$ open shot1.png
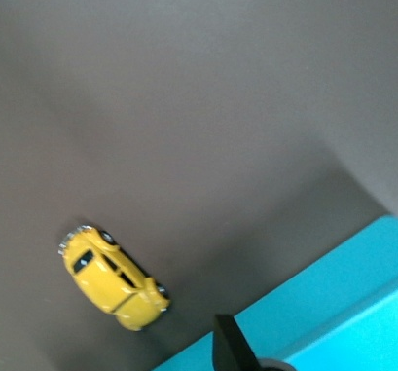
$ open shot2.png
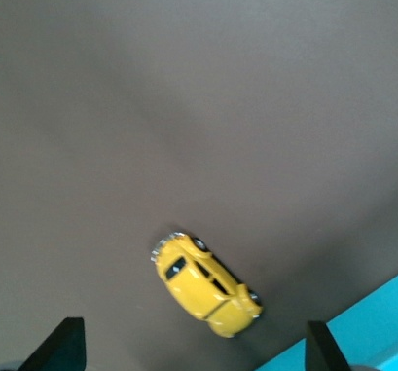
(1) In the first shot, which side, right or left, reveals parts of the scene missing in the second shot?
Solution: right
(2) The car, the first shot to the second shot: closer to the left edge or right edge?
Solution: right edge
